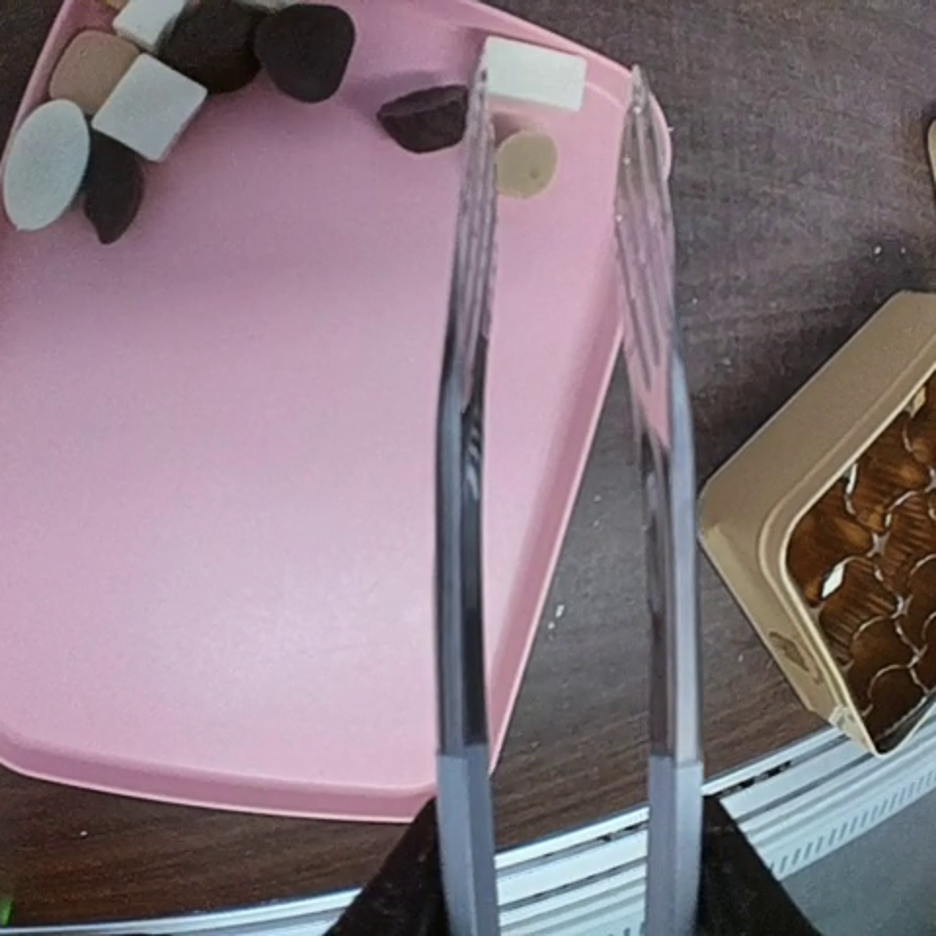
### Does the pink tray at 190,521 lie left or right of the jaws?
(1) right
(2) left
2

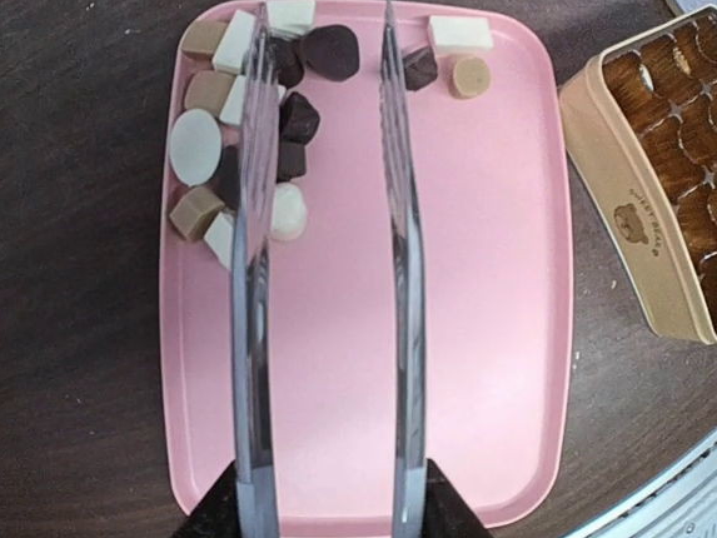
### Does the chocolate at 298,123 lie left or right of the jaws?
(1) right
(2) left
2

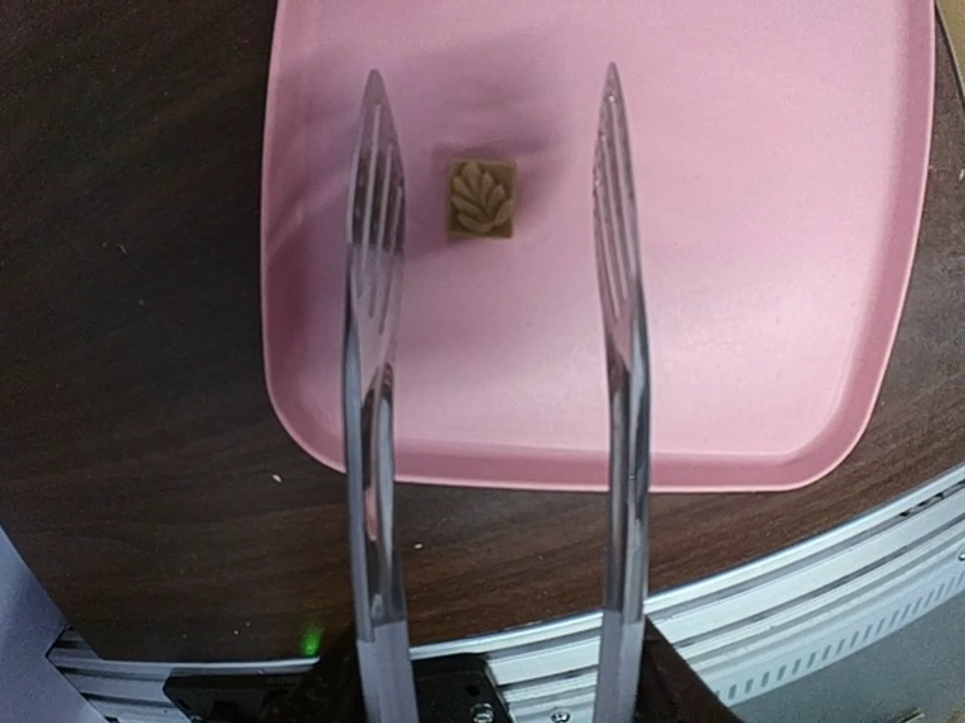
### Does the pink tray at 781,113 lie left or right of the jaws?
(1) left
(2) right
2

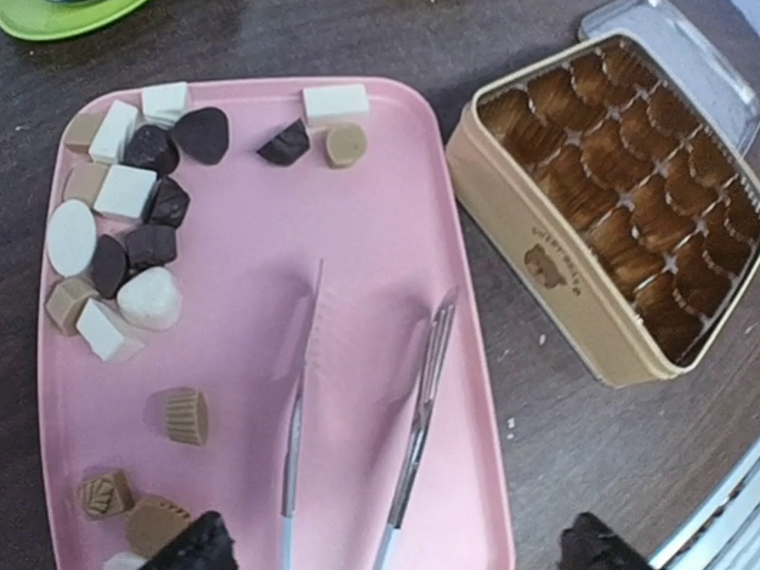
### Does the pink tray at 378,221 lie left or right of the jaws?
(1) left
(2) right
1

